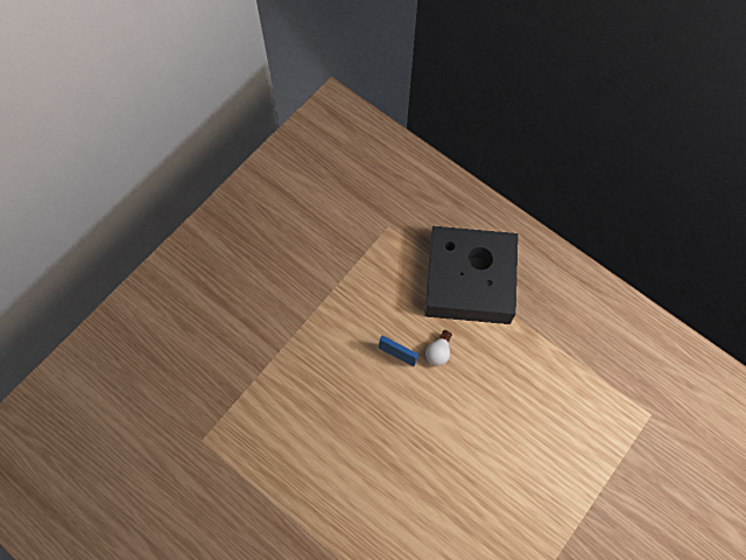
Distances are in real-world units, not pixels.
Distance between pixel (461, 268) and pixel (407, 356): 0.136 m
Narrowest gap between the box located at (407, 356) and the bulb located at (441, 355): 0.012 m
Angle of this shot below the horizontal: 68°
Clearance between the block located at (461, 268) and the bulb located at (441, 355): 0.021 m
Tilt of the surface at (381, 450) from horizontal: 0°
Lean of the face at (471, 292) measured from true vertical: 90°
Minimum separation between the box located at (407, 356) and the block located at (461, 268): 0.061 m
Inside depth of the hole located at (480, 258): 0.034 m
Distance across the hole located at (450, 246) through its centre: 0.013 m
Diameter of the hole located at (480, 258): 0.033 m
